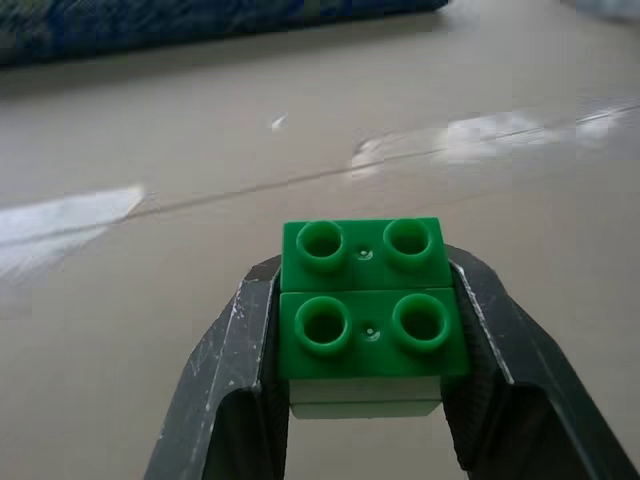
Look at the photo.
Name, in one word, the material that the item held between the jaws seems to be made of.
Plastic
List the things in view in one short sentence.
In view are green studded toy bricks, two dark gripper jaws, a pale shiny surface, a patterned blue item at the top left and a blurry pale item at the top right.
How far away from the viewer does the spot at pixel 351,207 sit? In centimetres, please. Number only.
17.8
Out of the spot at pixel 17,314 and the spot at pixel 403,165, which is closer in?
spot at pixel 17,314
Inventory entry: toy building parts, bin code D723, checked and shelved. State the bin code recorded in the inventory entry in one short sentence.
The bin code is D723.
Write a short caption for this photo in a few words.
Gripper holding green toy bricks
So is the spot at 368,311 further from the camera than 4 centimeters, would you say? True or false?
true
